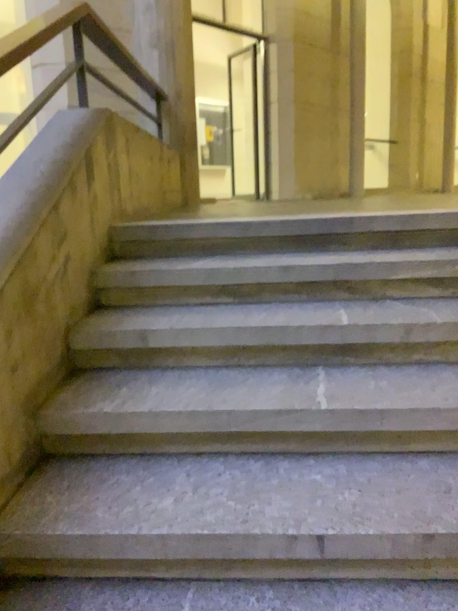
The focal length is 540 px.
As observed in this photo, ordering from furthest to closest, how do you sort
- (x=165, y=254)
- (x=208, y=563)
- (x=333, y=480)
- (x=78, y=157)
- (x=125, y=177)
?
(x=125, y=177)
(x=165, y=254)
(x=78, y=157)
(x=333, y=480)
(x=208, y=563)

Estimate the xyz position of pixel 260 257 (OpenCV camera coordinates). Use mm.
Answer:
(130, -197, 2202)

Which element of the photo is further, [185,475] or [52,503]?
[185,475]

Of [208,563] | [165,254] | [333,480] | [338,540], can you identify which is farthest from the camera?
[165,254]

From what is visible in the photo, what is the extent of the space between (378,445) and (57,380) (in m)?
0.99

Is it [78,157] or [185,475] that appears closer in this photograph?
[185,475]

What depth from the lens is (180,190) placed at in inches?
177

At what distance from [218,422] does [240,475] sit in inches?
6.2

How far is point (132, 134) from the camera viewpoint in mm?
2859

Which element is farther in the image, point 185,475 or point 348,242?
point 348,242

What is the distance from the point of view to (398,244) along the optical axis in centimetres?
229

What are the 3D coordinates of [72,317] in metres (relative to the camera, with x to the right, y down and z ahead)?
(-0.55, 0.04, 1.88)

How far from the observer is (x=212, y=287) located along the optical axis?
2.06m

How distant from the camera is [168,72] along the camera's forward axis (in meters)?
4.69

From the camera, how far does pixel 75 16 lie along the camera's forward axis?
2128mm

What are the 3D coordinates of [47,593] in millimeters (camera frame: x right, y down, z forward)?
(-415, 659, 1234)

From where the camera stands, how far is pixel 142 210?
308 cm

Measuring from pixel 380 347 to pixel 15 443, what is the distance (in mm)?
1176

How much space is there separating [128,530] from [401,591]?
0.63m

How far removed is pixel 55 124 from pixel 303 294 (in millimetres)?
1293

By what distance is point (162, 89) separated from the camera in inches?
183

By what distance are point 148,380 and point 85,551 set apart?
1.90 ft

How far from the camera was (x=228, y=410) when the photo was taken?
4.90ft
